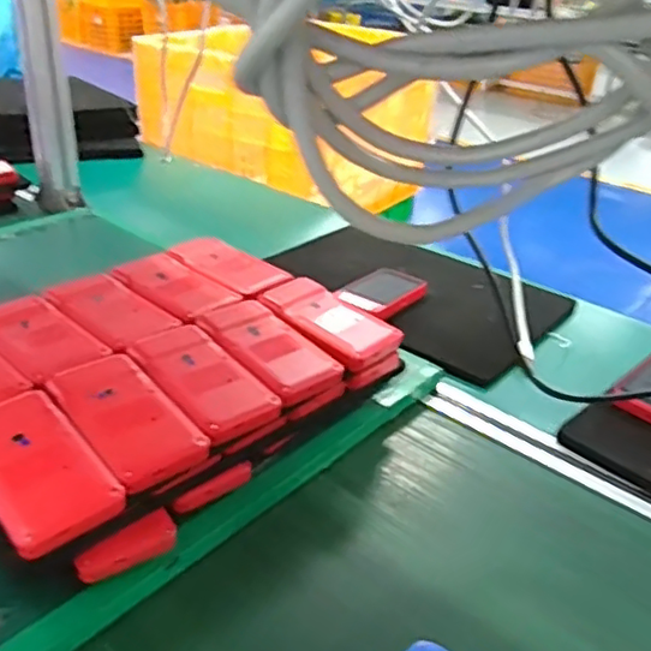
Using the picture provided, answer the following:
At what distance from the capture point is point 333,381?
21.04 inches

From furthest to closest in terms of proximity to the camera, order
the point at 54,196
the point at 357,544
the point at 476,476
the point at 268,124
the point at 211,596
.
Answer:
the point at 268,124
the point at 54,196
the point at 476,476
the point at 357,544
the point at 211,596

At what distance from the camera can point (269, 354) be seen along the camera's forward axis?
0.54 m

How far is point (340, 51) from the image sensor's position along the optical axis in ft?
0.65

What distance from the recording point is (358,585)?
1.615ft

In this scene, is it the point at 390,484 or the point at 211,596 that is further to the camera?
the point at 390,484

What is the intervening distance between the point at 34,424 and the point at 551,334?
571mm

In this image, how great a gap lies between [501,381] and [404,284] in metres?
0.20

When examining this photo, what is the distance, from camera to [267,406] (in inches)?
19.24

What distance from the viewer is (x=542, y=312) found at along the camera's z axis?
0.84 metres

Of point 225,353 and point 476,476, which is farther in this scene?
point 476,476

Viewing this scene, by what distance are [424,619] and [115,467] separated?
238 millimetres

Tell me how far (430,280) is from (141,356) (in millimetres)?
475

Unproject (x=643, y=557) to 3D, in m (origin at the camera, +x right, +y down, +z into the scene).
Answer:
(0.262, 0.192, 0.569)

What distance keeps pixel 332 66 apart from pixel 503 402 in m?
0.54

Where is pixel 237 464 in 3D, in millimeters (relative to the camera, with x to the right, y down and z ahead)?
(-64, 100, 502)

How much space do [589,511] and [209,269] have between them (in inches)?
15.94

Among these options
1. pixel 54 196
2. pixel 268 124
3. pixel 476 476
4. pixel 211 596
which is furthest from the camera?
pixel 268 124

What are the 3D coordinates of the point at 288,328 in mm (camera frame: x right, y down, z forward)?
(-30, 3, 573)

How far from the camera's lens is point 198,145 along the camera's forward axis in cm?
155.3

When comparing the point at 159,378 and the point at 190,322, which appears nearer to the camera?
the point at 159,378

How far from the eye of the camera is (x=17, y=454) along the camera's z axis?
42.7 cm

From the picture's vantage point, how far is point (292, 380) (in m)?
0.52
